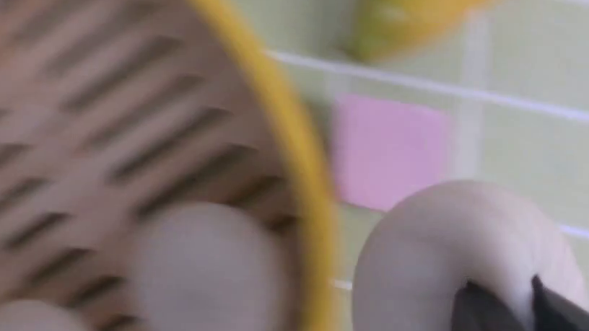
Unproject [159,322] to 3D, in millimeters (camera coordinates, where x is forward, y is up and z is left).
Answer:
(213, -52, 44)

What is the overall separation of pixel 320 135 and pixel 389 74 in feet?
0.10

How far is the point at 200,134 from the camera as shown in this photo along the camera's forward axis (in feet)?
0.70

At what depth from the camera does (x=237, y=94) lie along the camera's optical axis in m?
0.21

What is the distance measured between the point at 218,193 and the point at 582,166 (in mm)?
124

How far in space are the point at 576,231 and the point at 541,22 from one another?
0.07 meters

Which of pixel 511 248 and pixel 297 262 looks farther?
pixel 297 262

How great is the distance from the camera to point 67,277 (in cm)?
22.1

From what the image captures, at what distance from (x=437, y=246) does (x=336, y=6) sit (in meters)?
0.14

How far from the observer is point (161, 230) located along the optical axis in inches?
8.46

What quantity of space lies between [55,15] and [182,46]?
4.5cm

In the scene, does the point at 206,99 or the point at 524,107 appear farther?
the point at 524,107

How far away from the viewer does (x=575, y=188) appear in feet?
0.76

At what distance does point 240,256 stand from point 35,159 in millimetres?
79

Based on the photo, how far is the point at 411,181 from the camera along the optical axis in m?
0.20

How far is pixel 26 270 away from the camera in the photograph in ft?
0.73

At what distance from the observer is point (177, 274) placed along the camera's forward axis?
21.2cm

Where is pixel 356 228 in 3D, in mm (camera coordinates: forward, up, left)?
(238, -23, -22)

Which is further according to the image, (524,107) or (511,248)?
(524,107)

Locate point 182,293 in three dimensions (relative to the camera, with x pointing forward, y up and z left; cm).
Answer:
(21.1, -4.2, 3.6)

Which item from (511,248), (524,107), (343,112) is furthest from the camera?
(524,107)

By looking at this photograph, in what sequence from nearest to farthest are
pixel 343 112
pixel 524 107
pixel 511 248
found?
pixel 511 248
pixel 343 112
pixel 524 107

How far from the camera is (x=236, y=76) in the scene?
0.21 meters
